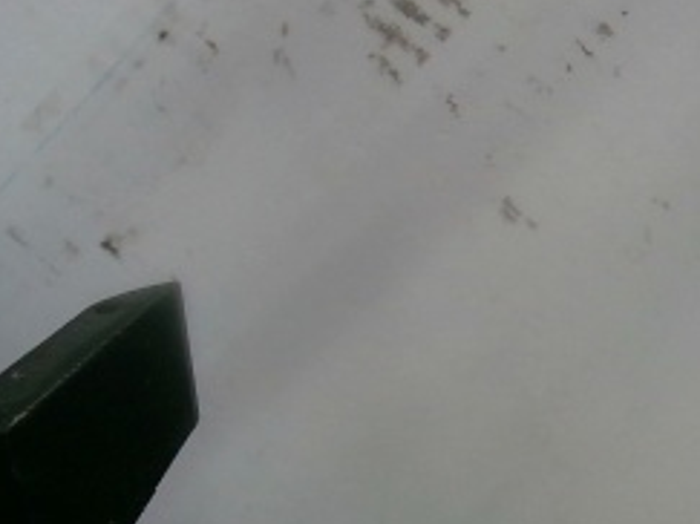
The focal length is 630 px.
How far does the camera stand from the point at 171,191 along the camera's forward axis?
9.08 inches

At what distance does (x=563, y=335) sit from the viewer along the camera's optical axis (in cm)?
23.2

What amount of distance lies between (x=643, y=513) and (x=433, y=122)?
0.176 meters

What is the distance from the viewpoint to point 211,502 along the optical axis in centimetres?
23.7

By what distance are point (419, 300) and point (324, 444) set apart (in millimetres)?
65

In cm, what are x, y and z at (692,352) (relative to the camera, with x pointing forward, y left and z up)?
(23.2, -13.5, -3.6)

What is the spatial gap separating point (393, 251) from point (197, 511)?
0.400 ft

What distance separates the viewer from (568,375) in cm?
23.3

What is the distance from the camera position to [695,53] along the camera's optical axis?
22.5cm

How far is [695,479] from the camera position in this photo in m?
0.235

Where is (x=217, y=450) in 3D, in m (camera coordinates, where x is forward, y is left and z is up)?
(0.236, 0.049, -0.070)

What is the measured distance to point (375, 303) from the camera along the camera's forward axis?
0.761 feet

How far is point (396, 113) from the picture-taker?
0.228 meters

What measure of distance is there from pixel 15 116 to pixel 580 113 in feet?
0.656

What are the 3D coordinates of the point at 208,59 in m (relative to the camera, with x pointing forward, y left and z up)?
(0.228, 0.048, 0.071)

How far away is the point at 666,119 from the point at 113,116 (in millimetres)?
201

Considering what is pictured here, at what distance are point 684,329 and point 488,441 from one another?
8.9 centimetres

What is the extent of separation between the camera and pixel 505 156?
22.8 centimetres
